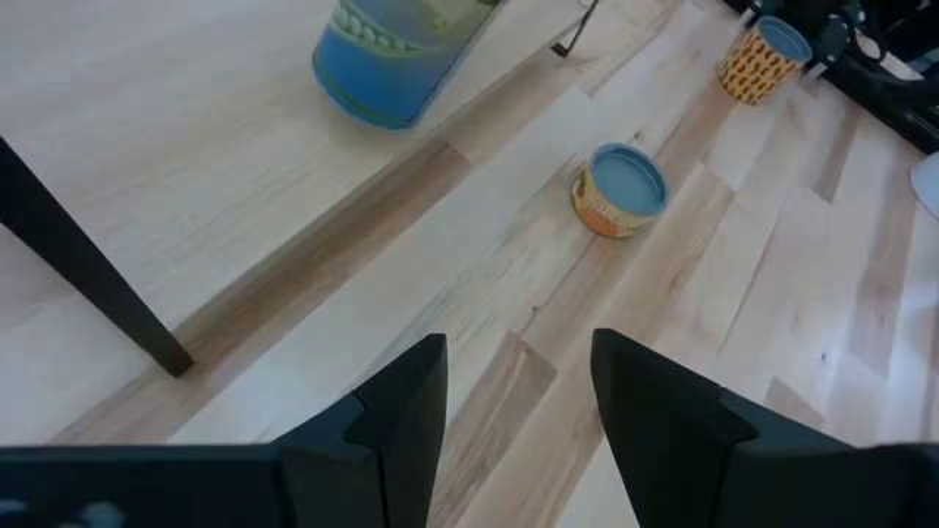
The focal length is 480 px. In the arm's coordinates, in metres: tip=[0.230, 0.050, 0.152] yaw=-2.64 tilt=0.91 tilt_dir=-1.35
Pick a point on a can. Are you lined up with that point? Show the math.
Can: pixel (621, 185)
Going straight down, the gripper lands at: (390, 454)
Error right in the image ≈ 0.147 m
Error up in the image ≈ 0.187 m
Image right, in the arm's axes = (cos(yaw), sin(yaw)) = (cos(-2.64), sin(-2.64)) = (-0.877, -0.481)
Image up, in the arm's axes = (-sin(yaw), cos(yaw)) = (0.481, -0.877)
Move = error right * image right + error up * image up = 0.147 * (-0.877, -0.481) + 0.187 * (0.481, -0.877) = (-0.039, -0.235) m
Target = tip + move = (0.230, 0.050) + (-0.039, -0.235) = (0.191, -0.185) m
Length of the move = sqrt((-0.039)^2 + (-0.235)^2) = 0.238 m
Lined up (within 0.02 m)? 0.238 >= 0.02, so no
